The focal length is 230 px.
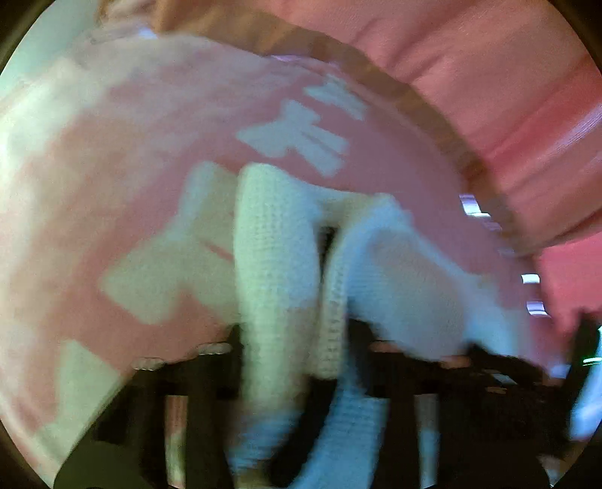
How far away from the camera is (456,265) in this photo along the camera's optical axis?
0.803ft

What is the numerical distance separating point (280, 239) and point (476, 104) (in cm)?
38.8

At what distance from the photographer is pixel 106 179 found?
0.106 meters

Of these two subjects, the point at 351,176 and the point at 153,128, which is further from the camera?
the point at 351,176

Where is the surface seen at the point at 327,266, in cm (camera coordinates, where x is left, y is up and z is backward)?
(-1.4, -1.1, -12.0)

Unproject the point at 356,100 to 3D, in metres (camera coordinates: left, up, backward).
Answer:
(-0.087, 0.226, -0.301)

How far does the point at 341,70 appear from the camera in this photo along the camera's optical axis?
10.93 inches

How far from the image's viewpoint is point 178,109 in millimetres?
151

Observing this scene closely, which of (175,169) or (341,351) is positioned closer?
(341,351)

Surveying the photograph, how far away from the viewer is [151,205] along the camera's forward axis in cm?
11.7

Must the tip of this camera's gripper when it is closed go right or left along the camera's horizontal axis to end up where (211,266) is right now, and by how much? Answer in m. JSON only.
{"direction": "left", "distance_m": 0.050}

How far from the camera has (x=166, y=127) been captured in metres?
0.141

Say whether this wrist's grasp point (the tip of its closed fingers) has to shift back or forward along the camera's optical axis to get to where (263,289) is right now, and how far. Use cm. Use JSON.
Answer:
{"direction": "back", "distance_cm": 3.0}

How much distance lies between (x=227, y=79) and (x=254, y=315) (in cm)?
23.8

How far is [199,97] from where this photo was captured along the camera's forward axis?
16.7 centimetres

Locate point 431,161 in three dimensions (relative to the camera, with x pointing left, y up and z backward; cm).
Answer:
(-22.8, 14.8, -33.7)

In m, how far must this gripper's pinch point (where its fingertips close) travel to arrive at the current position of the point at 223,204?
0.080

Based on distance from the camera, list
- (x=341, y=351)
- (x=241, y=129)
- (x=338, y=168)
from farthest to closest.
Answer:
1. (x=338, y=168)
2. (x=241, y=129)
3. (x=341, y=351)

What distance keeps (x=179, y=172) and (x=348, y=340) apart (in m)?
0.142

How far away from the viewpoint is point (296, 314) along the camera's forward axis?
0.099 metres

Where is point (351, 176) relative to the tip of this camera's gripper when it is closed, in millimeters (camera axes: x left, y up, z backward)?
(-49, 102, -81)

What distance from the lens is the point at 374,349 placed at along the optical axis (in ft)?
0.273

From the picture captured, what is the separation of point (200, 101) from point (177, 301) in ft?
0.567

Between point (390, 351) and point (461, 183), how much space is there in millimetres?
455

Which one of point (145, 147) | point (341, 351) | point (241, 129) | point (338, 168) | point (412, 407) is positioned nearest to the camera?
point (412, 407)

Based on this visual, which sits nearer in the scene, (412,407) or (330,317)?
(412,407)
